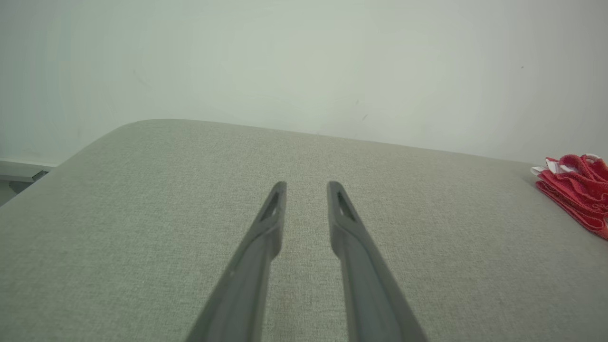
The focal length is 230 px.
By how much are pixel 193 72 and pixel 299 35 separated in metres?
0.256

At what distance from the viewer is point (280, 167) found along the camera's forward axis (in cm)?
30.0

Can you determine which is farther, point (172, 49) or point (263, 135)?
point (172, 49)

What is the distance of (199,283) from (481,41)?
2.363ft

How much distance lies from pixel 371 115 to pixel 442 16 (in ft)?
0.858

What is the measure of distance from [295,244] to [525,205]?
34.0cm

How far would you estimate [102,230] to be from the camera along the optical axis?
19.6cm

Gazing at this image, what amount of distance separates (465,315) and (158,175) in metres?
0.325

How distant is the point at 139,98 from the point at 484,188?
72.6cm

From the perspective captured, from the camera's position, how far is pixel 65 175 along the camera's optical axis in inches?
10.13

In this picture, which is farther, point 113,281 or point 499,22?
point 499,22

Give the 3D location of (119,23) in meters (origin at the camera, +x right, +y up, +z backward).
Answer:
(-0.384, 0.302, -0.470)

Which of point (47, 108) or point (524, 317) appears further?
point (47, 108)

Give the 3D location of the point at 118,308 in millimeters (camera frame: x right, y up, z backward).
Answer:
(-123, -98, -150)

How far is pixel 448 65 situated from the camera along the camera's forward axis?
1.785 feet

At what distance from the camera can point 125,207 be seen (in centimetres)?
22.0

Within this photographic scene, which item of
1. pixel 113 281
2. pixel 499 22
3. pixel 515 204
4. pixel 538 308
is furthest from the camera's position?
pixel 499 22

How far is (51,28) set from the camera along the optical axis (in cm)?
46.3

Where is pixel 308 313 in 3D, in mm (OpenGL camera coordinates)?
(5, -107, -162)

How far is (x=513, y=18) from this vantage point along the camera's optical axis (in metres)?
0.496

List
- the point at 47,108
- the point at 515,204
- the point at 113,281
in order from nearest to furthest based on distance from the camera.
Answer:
the point at 113,281
the point at 515,204
the point at 47,108

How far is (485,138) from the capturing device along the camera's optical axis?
64.8cm

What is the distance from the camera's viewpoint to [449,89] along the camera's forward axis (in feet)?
1.880
